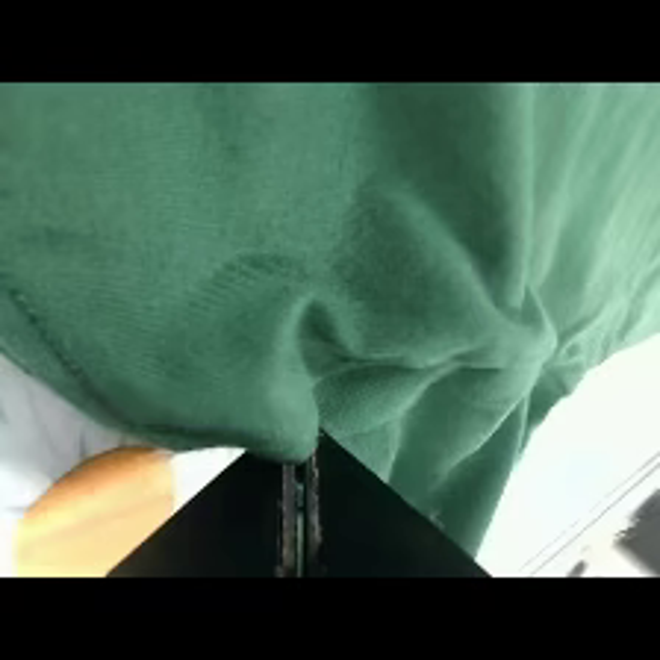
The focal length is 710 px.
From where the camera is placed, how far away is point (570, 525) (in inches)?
18.05

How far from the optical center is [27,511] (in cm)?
13.6

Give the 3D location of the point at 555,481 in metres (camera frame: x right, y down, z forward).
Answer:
(0.134, 0.076, 0.383)

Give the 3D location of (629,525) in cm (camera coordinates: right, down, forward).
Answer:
(26.8, 15.4, 59.1)

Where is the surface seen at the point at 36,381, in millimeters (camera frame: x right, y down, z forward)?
(-47, 7, 124)

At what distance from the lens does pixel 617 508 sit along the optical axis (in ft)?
1.747

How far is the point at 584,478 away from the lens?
0.424 meters

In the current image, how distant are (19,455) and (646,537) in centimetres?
58.5

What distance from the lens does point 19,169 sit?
4.01 inches

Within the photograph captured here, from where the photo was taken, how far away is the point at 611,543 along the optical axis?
58.2 cm

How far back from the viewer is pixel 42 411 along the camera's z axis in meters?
0.127

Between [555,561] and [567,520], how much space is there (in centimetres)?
4.9

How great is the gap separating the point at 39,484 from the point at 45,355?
1.12 inches

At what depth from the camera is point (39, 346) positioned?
4.79 inches

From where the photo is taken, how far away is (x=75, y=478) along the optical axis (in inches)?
5.50

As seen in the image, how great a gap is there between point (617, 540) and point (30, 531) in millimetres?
565
